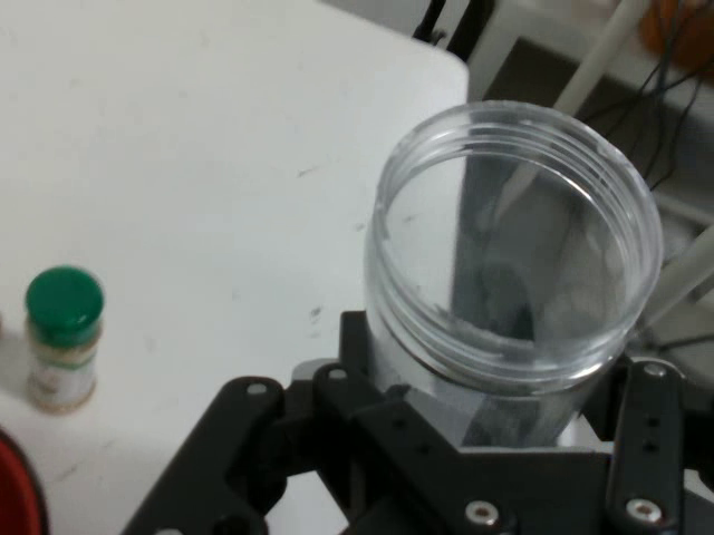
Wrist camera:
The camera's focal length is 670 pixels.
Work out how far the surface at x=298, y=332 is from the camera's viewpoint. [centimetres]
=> 49.3
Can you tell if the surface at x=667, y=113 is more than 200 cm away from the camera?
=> No.
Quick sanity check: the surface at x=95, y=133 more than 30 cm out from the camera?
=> Yes.
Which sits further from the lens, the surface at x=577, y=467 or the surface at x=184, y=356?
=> surface at x=184, y=356
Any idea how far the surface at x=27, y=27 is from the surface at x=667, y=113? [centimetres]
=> 136.9
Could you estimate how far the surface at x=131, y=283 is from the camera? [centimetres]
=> 47.1
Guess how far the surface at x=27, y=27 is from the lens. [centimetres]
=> 58.1
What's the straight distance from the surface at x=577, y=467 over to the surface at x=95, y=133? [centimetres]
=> 50.8
